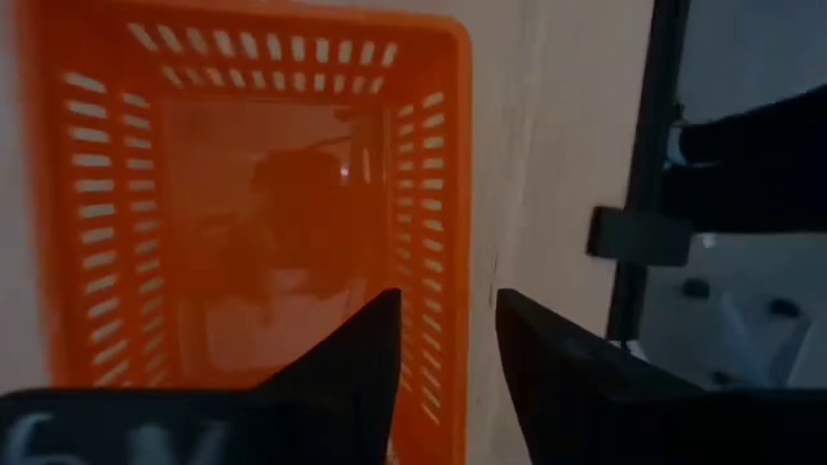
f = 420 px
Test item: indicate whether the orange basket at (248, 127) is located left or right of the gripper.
Left
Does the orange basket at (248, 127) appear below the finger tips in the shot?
No
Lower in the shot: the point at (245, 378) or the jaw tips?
The point at (245, 378)
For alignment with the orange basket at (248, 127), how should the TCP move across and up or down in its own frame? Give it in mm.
75 millimeters to the left / 40 millimeters up
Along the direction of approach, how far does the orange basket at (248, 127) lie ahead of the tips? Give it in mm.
68 millimeters
